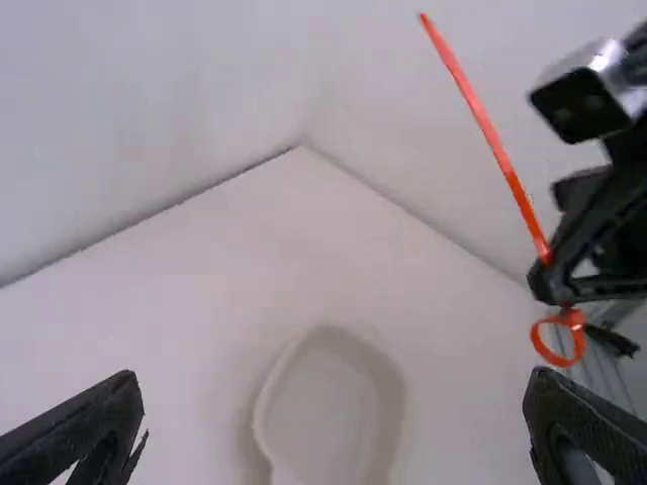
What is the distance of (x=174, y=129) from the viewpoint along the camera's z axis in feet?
1.611

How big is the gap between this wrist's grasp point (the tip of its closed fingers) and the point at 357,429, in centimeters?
35.3

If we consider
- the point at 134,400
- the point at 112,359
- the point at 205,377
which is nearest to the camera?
the point at 134,400

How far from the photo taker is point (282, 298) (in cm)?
51.4

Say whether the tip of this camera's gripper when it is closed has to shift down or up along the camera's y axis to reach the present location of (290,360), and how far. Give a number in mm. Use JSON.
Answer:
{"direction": "down", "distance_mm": 83}

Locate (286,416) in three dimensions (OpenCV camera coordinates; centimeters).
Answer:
(-4.5, 16.7, 38.5)

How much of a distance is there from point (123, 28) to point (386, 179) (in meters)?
0.656

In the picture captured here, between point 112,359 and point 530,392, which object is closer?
point 530,392

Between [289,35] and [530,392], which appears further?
[289,35]

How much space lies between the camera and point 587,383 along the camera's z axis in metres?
0.644

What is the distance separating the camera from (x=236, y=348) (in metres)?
0.423

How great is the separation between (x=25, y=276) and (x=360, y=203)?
23.61 inches

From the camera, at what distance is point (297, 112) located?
829 mm

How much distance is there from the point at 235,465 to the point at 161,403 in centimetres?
8.3

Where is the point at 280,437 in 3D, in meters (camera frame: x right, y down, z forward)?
(-0.048, 0.178, 0.367)

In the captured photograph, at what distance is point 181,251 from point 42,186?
0.553 ft

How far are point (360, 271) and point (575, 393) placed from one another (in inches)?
22.47

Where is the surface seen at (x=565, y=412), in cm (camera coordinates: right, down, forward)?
(4.7, 3.3, 7.9)

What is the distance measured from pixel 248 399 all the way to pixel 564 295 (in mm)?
304

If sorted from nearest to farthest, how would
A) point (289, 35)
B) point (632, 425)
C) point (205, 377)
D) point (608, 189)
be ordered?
point (632, 425) → point (608, 189) → point (205, 377) → point (289, 35)

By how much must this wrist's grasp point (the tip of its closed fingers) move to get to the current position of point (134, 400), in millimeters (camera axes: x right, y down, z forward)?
(-47, 2, -3)

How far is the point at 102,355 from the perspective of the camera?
353 mm

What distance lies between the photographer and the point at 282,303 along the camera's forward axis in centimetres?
50.8

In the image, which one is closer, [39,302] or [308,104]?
[39,302]

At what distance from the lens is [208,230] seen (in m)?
0.550

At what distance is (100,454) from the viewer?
0.082 meters

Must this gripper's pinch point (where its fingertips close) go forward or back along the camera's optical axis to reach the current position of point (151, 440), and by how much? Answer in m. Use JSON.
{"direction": "forward", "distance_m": 0.223}
